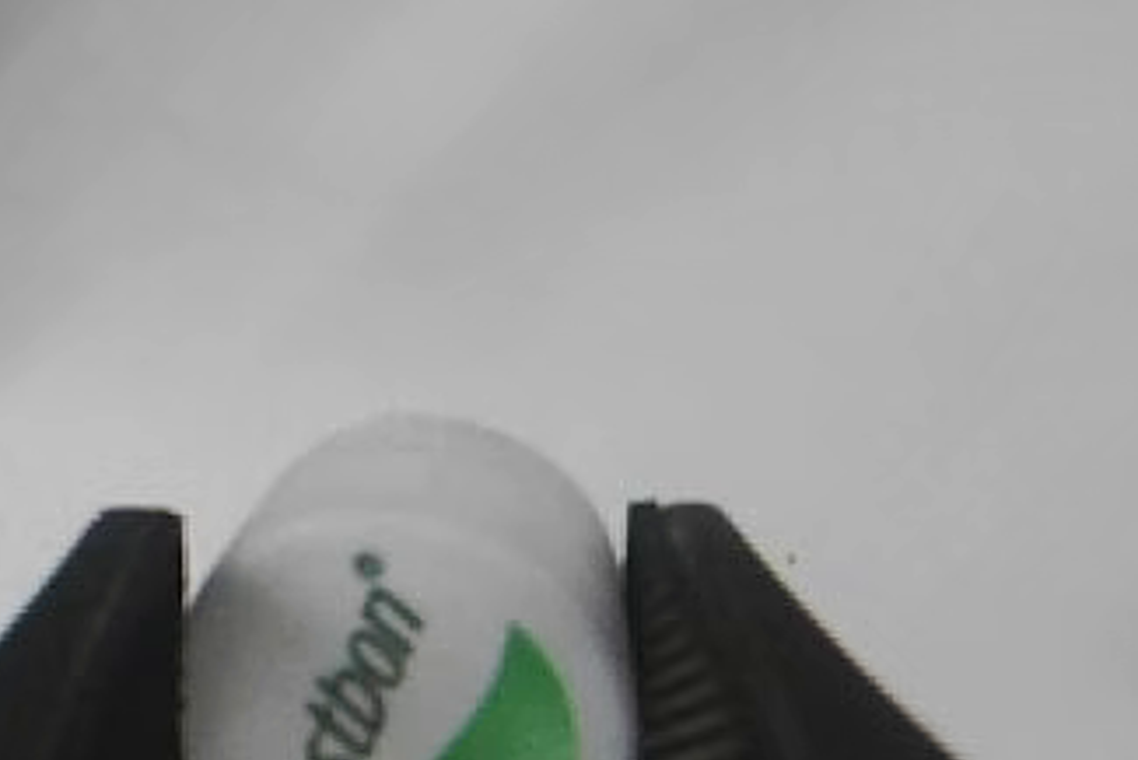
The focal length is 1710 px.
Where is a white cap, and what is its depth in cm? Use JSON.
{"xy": [407, 656], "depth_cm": 10.6}
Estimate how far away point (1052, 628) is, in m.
0.317
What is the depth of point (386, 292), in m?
0.308
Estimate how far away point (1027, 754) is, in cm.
31.8
